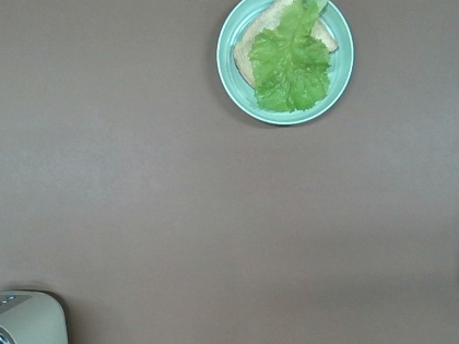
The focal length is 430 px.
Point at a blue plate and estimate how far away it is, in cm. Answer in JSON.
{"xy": [257, 2], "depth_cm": 61.4}
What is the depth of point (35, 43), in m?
0.64
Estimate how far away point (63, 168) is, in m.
0.65
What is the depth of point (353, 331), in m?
0.68
